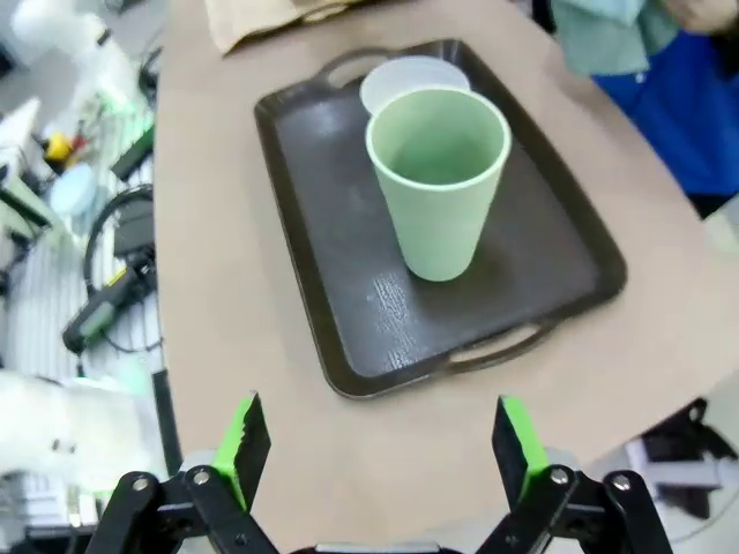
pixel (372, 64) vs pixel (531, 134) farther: pixel (372, 64)
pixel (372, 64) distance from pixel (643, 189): 379 millimetres
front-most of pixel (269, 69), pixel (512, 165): pixel (512, 165)
